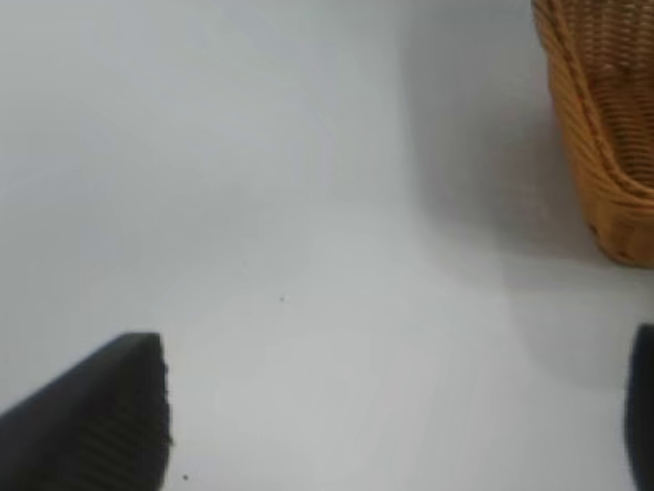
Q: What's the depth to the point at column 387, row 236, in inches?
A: It's about 17.8 inches away.
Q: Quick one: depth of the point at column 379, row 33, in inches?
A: About 21.7 inches from the camera.
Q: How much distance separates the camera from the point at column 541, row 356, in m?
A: I'd estimate 0.409 metres.
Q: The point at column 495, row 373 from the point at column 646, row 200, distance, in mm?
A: About 110 millimetres apart.
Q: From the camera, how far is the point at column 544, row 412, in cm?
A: Approximately 39.2 centimetres.
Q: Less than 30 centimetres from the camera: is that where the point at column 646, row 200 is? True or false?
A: false
